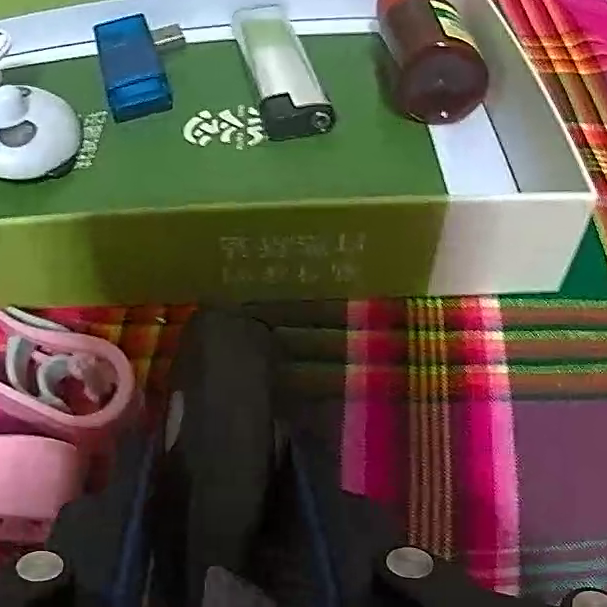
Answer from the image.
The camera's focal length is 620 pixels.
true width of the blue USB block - 0.021m
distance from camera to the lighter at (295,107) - 0.184m
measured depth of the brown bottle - 0.170m
